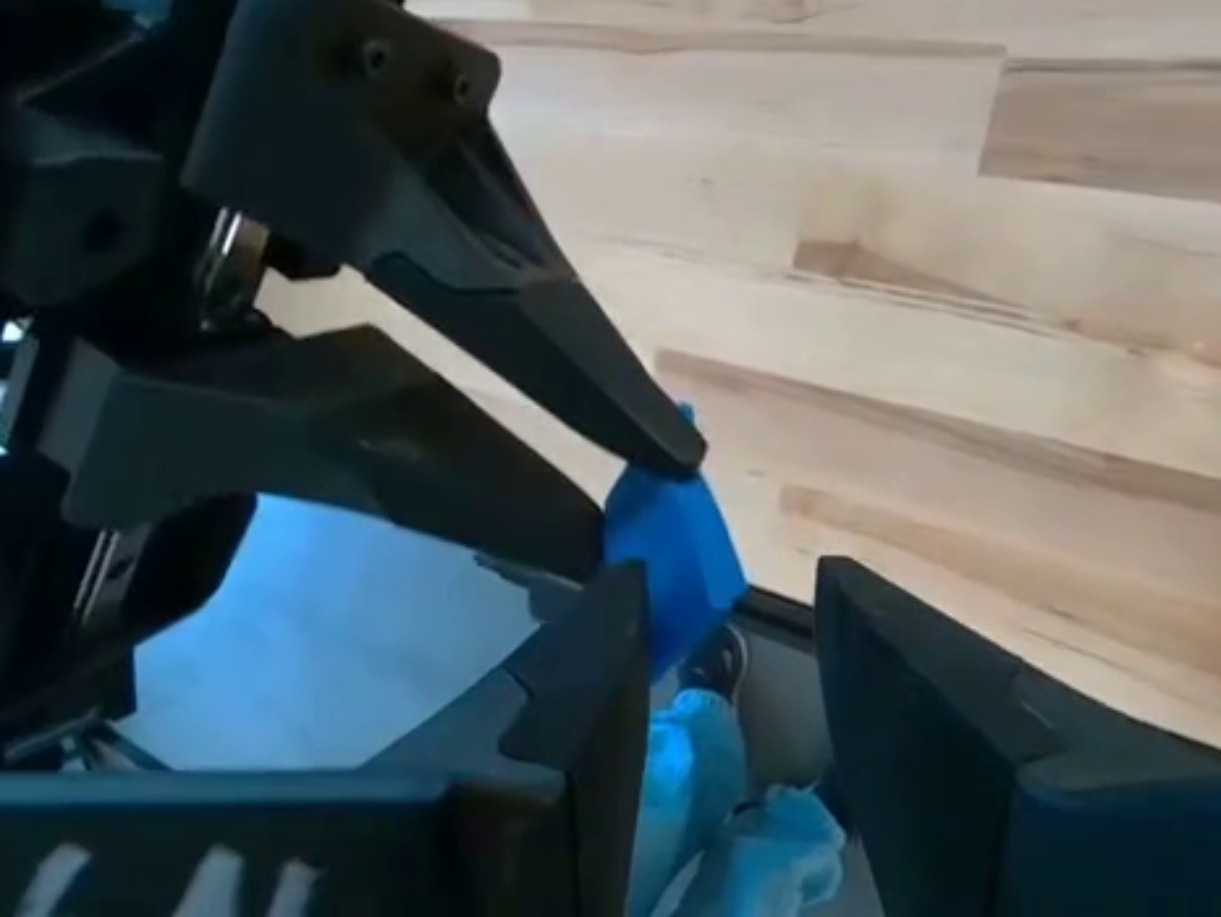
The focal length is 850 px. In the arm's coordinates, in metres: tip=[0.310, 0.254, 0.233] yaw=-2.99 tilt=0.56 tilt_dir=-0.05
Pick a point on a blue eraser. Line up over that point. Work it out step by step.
Blue eraser: at (664, 525)
Going straight down, the gripper lands at: (743, 594)
Gap right in the image ~ -0.013 m
Gap up in the image ~ 0.005 m
Image right, in the arm's axes = (cos(yaw), sin(yaw)) = (cos(-2.99), sin(-2.99)) = (-0.989, -0.151)
Image up, in the arm's axes = (-sin(yaw), cos(yaw)) = (0.151, -0.989)
Move = gap right * image right + gap up * image up = -0.013 * (-0.989, -0.151) + 0.005 * (0.151, -0.989) = (0.014, -0.003) m
Goal = tip + move = (0.310, 0.254) + (0.014, -0.003) = (0.324, 0.251) m
Length of the move = sqrt(0.014**2 + (-0.003)**2) = 0.014 m
Lined up before moving (within 0.02 m)? 0.014 < 0.02, so yes
